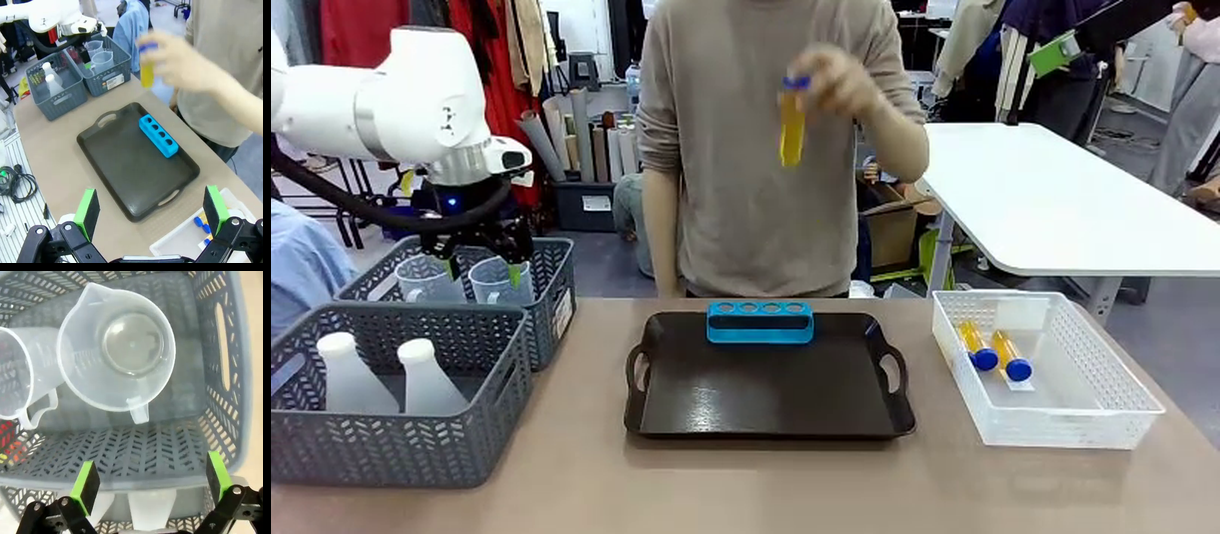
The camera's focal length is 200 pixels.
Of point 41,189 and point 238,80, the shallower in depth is point 238,80.
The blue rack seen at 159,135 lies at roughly 66.5 cm from the camera.
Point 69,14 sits 56.0 cm from the camera.
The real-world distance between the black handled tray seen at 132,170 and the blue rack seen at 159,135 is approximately 14.9 cm.
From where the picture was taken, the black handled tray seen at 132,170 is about 67.0 cm away.
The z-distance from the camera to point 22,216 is 73.8 cm.
